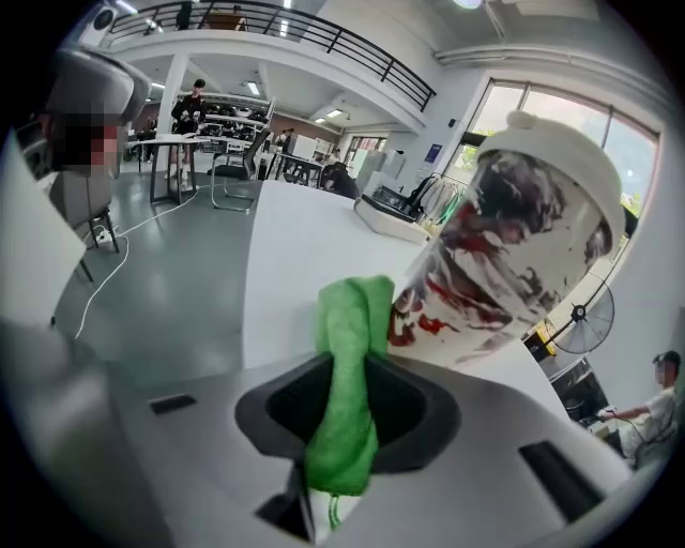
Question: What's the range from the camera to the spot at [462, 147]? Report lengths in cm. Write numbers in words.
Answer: Two hundred fifty-eight centimetres.

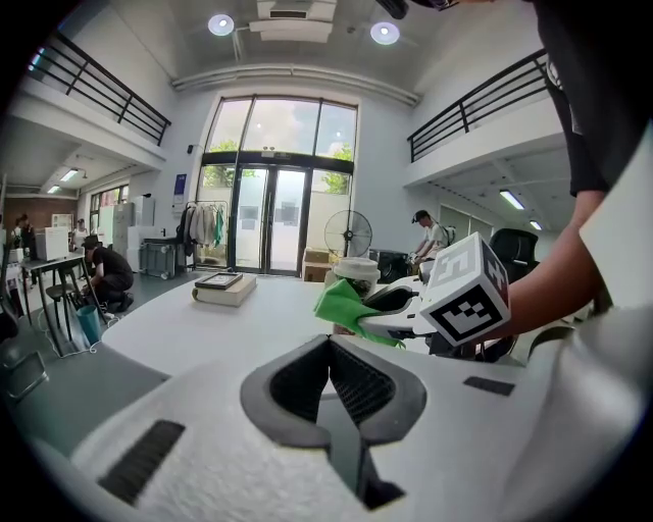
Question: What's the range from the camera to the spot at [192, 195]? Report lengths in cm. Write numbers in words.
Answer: Two hundred sixty-four centimetres.

